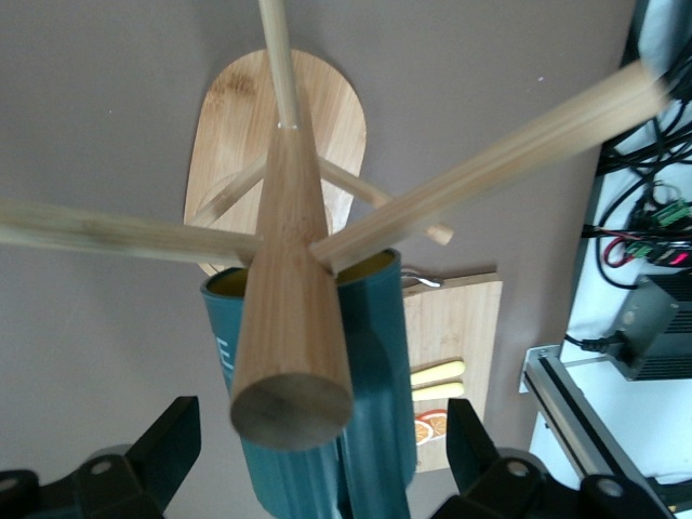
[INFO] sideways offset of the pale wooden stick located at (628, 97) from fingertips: right: 5.7cm
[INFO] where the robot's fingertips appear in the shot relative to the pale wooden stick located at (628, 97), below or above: below
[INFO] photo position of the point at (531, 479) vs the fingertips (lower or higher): lower
